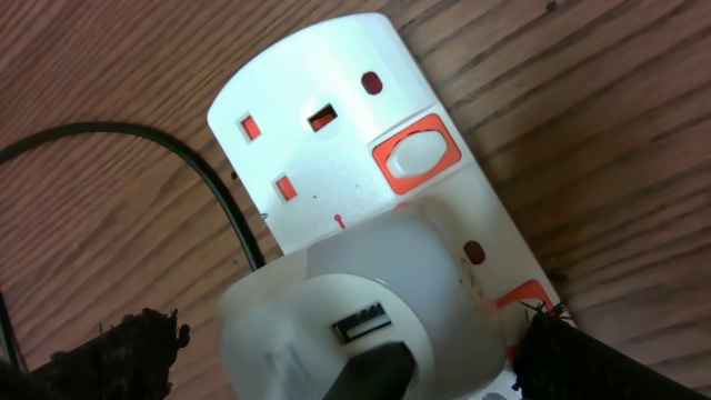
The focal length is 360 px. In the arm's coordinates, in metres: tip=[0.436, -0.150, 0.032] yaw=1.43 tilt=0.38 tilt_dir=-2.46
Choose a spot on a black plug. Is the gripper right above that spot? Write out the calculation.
Black plug: pixel (382, 365)
Where the gripper would land: (351, 330)
Offset right in the picture ≈ 0.013 m
Offset up in the picture ≈ 0.007 m, after correcting for the viewing angle (in raw pixels, the point is below the landing spot)
Picture right, in the arm's axes = (cos(yaw), sin(yaw)) = (cos(1.43), sin(1.43)) = (0.140, 0.990)
Picture up, in the arm's axes = (-sin(yaw), cos(yaw)) = (-0.990, 0.140)
Move = offset right * picture right + offset up * picture up = 0.013 * (0.140, 0.990) + 0.007 * (-0.990, 0.140) = (-0.005, 0.014) m
Goal = tip + move = (0.436, -0.150) + (-0.005, 0.014) = (0.431, -0.136) m
Distance to move = sqrt((-0.005)^2 + 0.014^2) = 0.015 m
Lined up (within 0.02 m)? 0.015 < 0.02, so yes
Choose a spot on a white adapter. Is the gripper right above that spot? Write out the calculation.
White adapter: pixel (332, 290)
Where the gripper would land: (351, 330)
Offset right in the picture ≈ 0.001 m
Offset up in the picture ≈ 0.018 m
Picture right, in the arm's axes = (cos(yaw), sin(yaw)) = (cos(1.43), sin(1.43)) = (0.140, 0.990)
Picture up, in the arm's axes = (-sin(yaw), cos(yaw)) = (-0.990, 0.140)
Move = offset right * picture right + offset up * picture up = 0.001 * (0.140, 0.990) + 0.018 * (-0.990, 0.140) = (-0.018, 0.004) m
Goal = tip + move = (0.436, -0.150) + (-0.018, 0.004) = (0.418, -0.146) m
Distance to move = sqrt((-0.018)^2 + 0.004^2) = 0.018 m
Lined up (within 0.02 m)? 0.018 < 0.02, so yes
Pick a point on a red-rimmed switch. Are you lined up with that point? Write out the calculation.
Red-rimmed switch: pixel (414, 156)
Where the gripper would land: (351, 330)
Offset right in the picture ≈ 0.013 m
Offset up in the picture ≈ 0.045 m
Picture right, in the arm's axes = (cos(yaw), sin(yaw)) = (cos(1.43), sin(1.43)) = (0.140, 0.990)
Picture up, in the arm's axes = (-sin(yaw), cos(yaw)) = (-0.990, 0.140)
Move = offset right * picture right + offset up * picture up = 0.013 * (0.140, 0.990) + 0.045 * (-0.990, 0.140) = (-0.043, 0.019) m
Goal = tip + move = (0.436, -0.150) + (-0.043, 0.019) = (0.393, -0.131) m
Distance to move = sqrt((-0.043)^2 + 0.019^2) = 0.047 m
Lined up (within 0.02 m)? 0.047 >= 0.02, so no
